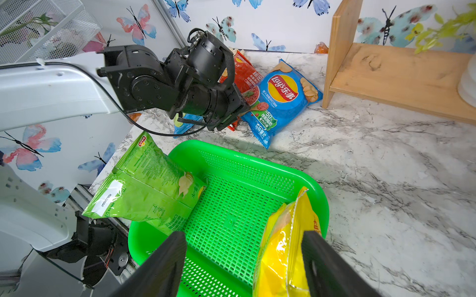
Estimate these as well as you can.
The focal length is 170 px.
Aligning with the yellow bag located at x=280, y=280. Lateral correction? Vertical correction? A rough figure will do. Answer: 0.04 m right and 0.10 m down
How much lateral travel brings the tool tip in line with the green basket located at x=252, y=185? A rough figure will do. Answer: 0.03 m right
How far off are the gripper fingertips from the glossy blue snack bag located at x=278, y=99? A rough figure will do. Answer: about 0.39 m
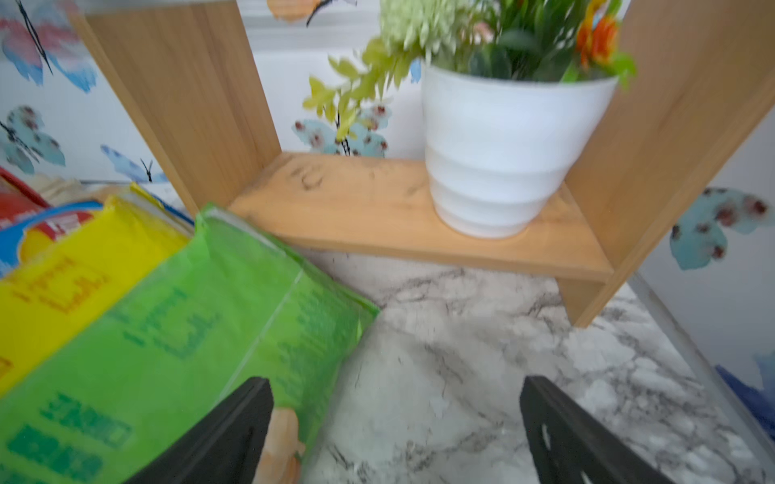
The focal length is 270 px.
How much lateral travel brings the tool tip in line with the yellow bag located at x=90, y=261? A rough figure will do. Answer: 0.20 m left
How far off are the gripper fingertips from the green bag located at x=235, y=313? A rough figure will do. Answer: about 0.12 m
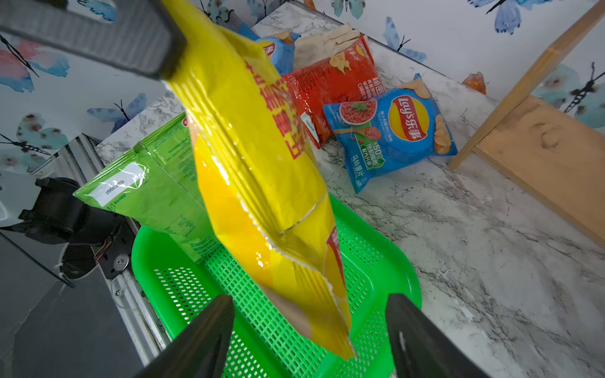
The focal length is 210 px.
How much lateral travel brings the tool tip in line with the green bag located at x=146, y=186? A rough figure will do. Answer: 0.19 m left
How far off are the gripper fingertips from the glossy blue snack bag located at x=391, y=130? A rough figure will do. Answer: about 0.35 m
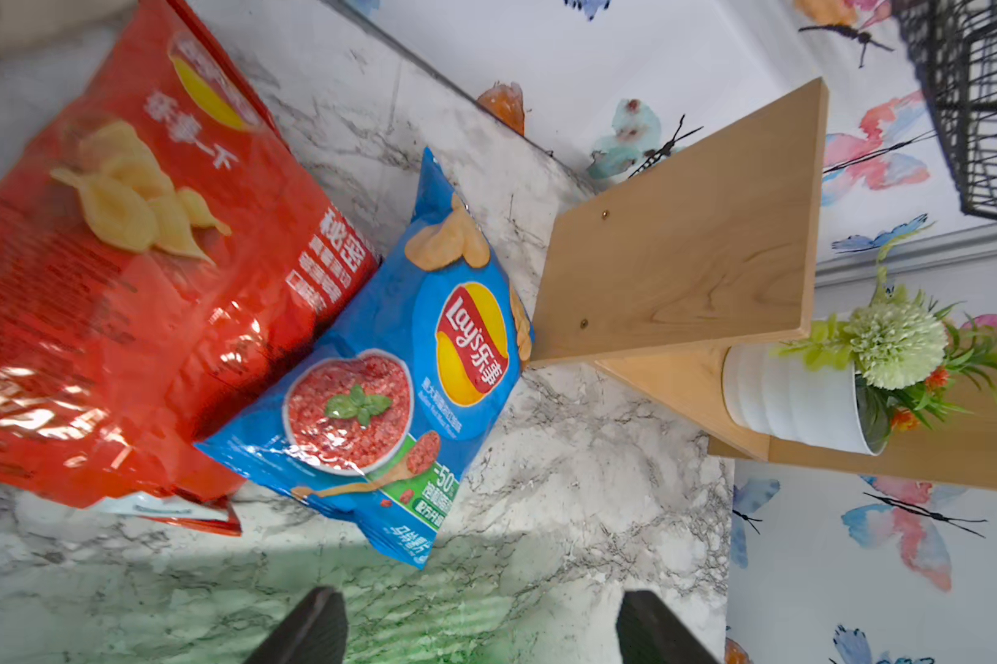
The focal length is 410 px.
How much lateral travel brings the tool tip in line with the crinkled red snack bag located at x=146, y=274? A rough figure will do. Answer: 0.13 m left
How far off are the gripper fingertips from the blue chip bag located at x=362, y=437? A rough figure will do. Answer: about 0.14 m
